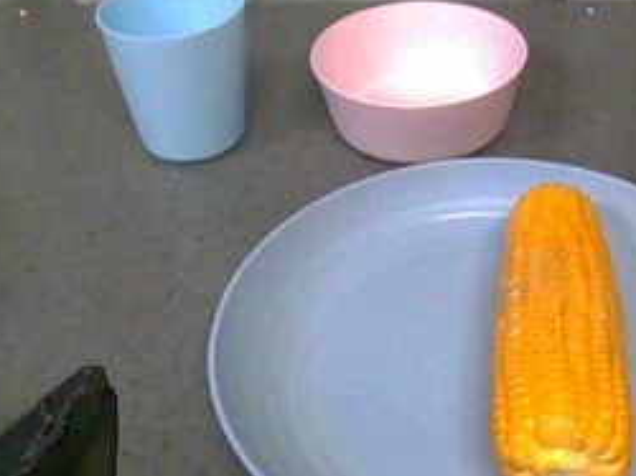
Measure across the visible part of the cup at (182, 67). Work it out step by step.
True size: about 6.6 cm
Edges: (113, 67), (245, 67)
Apparent size = 245 - 113 = 132 px
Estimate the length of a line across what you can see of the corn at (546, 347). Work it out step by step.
True size: about 4.9 cm
Edges: (494, 347), (627, 347)
Apparent size = 627 - 494 = 133 px
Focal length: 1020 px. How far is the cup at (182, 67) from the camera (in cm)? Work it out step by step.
Depth = focal length * true size / apparent size = 1020 * 6.6 / 132 = 51.0 cm
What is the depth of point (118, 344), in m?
0.432
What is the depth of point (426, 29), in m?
0.602
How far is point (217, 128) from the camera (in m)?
0.542
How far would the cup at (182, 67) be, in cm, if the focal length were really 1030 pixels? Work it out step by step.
Depth = focal length * true size / apparent size = 1030 * 6.6 / 132 = 51.5 cm
